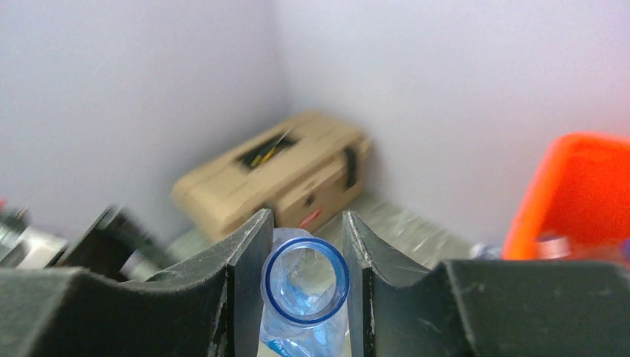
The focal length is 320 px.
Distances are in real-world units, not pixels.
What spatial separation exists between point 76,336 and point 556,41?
0.62 meters

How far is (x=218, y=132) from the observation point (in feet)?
2.85

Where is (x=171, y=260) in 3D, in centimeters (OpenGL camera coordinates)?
(-14.7, -8.2, -31.4)

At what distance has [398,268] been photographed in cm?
8.0

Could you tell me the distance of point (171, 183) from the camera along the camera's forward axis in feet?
2.70

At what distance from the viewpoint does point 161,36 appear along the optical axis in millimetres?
680

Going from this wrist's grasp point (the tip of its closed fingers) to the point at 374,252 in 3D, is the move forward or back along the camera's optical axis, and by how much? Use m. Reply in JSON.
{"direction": "back", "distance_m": 0.058}

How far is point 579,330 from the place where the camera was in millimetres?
30

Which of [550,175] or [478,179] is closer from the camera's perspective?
[550,175]

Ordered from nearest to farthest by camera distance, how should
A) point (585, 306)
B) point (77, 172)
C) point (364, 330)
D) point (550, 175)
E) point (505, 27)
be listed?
point (585, 306) < point (364, 330) < point (550, 175) < point (505, 27) < point (77, 172)

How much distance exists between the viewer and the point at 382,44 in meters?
0.68

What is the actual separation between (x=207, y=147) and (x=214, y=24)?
304 millimetres

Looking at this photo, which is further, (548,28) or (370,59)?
(370,59)

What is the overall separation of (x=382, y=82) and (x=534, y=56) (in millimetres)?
303

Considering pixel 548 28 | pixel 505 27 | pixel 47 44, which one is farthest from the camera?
pixel 47 44

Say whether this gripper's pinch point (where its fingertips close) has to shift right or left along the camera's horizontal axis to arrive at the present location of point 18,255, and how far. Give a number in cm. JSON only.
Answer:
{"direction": "left", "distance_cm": 21.3}

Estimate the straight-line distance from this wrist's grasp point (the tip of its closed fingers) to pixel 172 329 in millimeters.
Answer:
98

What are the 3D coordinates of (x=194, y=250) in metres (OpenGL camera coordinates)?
(-0.330, -0.190, -0.836)

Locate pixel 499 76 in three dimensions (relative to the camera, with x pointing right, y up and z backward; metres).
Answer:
(0.311, 0.175, -0.556)

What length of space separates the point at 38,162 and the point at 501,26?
33.74 inches

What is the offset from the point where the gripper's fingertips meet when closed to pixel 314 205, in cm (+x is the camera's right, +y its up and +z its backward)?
(-0.9, -5.0, -62.4)

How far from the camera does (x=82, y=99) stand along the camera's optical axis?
61.8cm

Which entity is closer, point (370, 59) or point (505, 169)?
point (505, 169)

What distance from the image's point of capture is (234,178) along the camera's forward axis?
700mm

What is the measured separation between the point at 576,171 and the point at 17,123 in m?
0.91

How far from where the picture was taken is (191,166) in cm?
84.7

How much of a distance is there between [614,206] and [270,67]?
81.2cm
